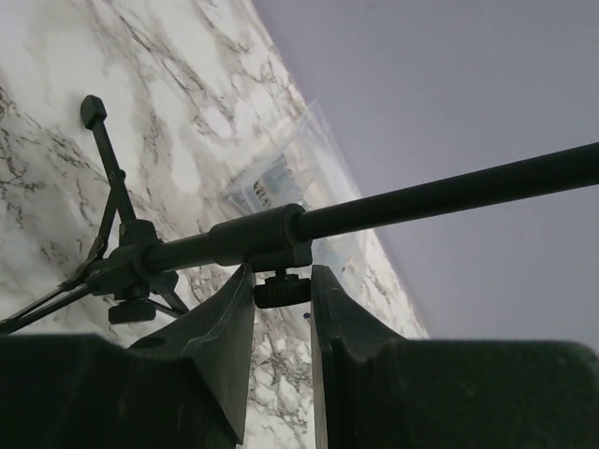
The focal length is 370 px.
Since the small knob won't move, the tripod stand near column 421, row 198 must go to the left in the image to meet it.
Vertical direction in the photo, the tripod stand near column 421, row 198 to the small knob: down.
